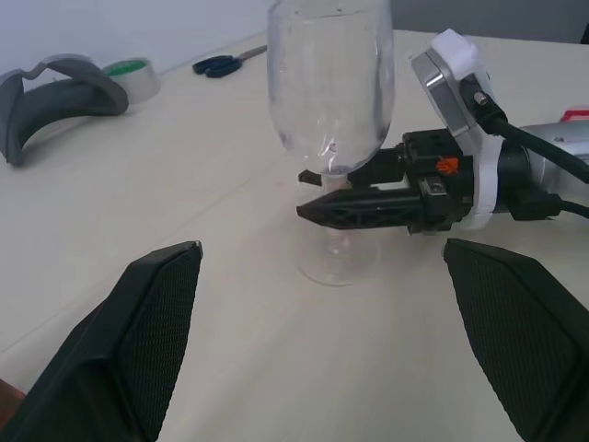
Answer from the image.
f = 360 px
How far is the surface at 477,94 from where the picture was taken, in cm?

16.9 cm.

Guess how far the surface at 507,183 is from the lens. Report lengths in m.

0.206 m.

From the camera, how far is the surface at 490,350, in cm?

8.0 cm.

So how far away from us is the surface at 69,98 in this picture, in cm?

48.2 cm.

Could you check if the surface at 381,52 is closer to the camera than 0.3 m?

Yes.

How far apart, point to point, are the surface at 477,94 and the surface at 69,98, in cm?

50.7 cm.

